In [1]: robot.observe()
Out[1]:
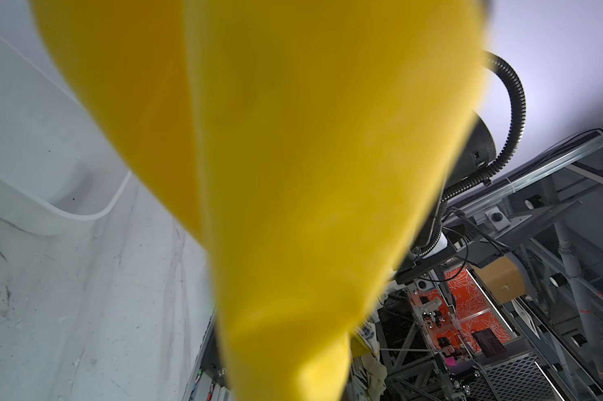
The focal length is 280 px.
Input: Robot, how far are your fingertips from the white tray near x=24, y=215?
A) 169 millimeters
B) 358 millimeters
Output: B
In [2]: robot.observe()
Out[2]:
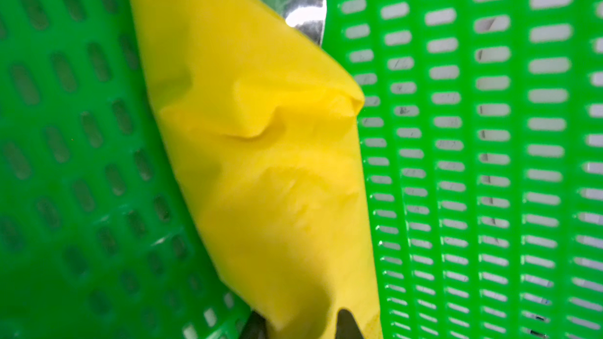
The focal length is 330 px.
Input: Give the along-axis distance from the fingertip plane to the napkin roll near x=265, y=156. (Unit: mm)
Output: 5 millimeters
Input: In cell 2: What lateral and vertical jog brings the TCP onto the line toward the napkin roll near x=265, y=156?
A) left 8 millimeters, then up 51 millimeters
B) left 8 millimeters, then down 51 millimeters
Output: A
